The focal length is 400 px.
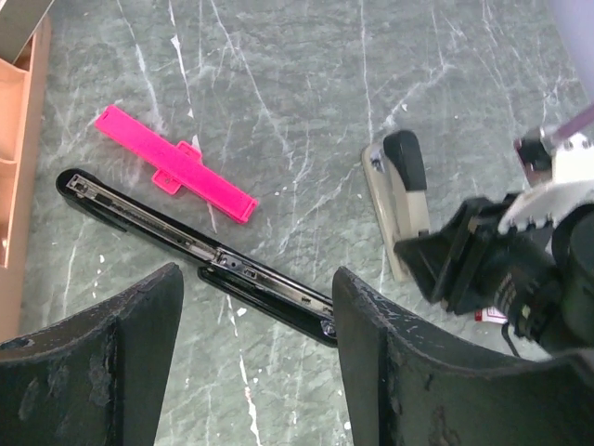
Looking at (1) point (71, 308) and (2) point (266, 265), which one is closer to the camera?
(1) point (71, 308)

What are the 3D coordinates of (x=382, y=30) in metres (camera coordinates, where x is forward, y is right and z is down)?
(0.520, 0.109, -0.247)

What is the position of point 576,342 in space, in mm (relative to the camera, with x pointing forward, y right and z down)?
(250, 169, 72)

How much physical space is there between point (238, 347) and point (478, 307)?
0.203m

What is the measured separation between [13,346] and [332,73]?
456 mm

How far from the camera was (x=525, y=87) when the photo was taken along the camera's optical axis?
588 mm

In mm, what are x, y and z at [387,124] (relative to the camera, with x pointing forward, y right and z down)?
(478, 105, -115)

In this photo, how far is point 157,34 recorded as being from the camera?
1.332ft

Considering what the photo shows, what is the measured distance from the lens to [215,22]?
0.435 metres

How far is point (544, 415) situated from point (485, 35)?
0.667 meters

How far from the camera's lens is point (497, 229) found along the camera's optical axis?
0.293 m

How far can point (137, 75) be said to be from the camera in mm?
386

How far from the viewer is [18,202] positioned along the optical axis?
0.286m

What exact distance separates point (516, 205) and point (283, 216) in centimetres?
20.0

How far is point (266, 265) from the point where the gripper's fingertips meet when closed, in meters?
0.232

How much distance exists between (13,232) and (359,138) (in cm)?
34.6

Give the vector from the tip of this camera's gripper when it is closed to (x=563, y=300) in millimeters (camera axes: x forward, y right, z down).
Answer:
(97, 173, 28)

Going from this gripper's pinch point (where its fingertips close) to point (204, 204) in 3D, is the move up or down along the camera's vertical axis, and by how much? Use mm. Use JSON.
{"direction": "up", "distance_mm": 35}

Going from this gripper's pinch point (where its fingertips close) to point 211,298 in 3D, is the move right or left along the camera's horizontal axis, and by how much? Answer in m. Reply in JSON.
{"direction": "left", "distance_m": 0.061}

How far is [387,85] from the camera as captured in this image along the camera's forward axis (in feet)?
1.627

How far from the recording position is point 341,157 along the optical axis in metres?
0.443

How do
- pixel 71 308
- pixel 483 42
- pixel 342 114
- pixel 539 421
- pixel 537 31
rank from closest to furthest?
1. pixel 539 421
2. pixel 71 308
3. pixel 342 114
4. pixel 483 42
5. pixel 537 31

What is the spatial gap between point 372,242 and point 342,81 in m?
0.193

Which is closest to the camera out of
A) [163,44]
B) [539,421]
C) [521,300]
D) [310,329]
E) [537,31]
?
[539,421]

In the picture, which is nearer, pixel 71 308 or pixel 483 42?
pixel 71 308

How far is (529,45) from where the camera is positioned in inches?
24.37

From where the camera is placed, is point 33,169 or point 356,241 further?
point 356,241
